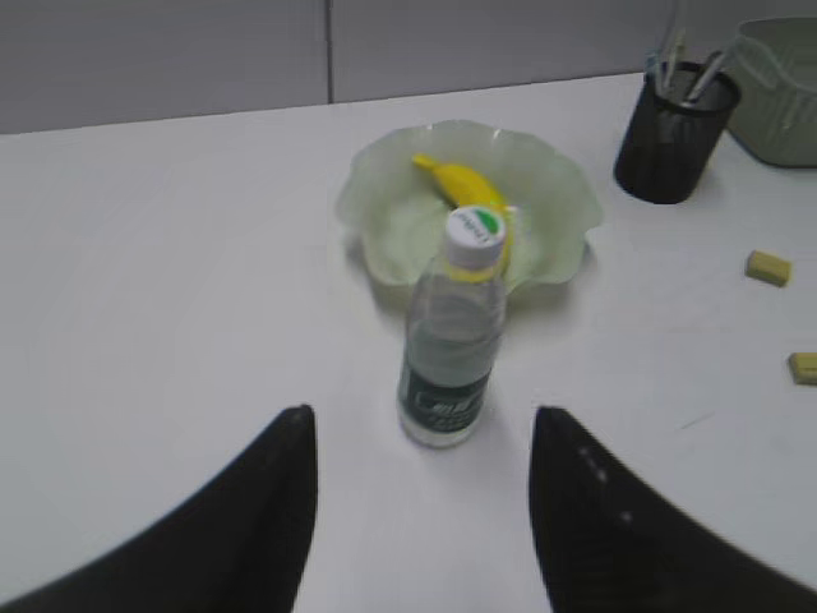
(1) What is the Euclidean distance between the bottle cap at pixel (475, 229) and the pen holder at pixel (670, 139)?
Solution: about 12.8 inches
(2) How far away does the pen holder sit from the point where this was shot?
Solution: about 21.6 inches
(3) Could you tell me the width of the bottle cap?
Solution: about 1.1 inches
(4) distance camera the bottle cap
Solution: about 12.1 inches
